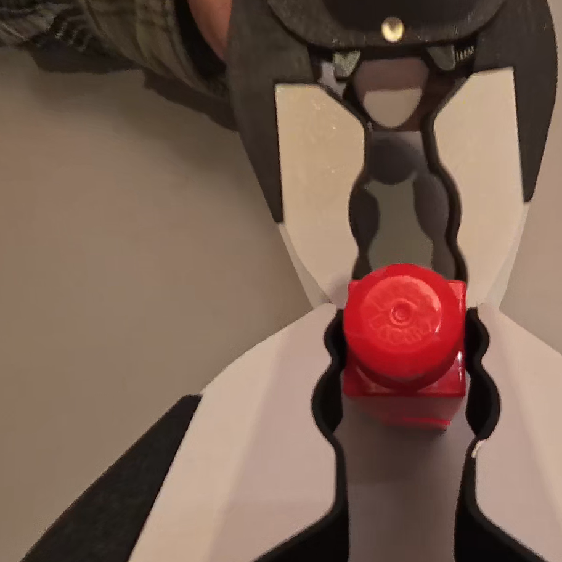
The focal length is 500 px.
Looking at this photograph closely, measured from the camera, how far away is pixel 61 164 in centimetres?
32.3

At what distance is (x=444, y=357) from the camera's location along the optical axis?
0.339 ft

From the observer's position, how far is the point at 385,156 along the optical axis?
272 millimetres

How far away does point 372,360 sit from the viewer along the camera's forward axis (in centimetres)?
10.6

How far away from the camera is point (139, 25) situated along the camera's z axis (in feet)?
0.86

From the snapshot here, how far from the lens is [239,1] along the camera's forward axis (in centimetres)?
16.1
